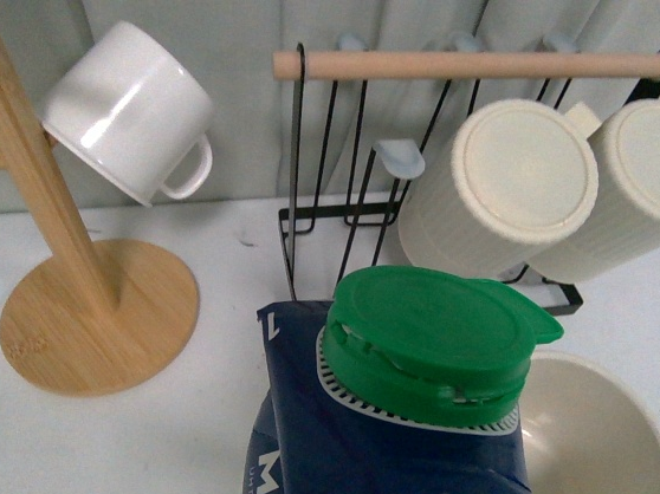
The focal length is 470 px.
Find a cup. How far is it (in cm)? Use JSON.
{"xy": [129, 111], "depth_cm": 22.3}
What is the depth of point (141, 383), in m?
0.297
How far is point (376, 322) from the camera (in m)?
0.073
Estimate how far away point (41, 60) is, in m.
0.260
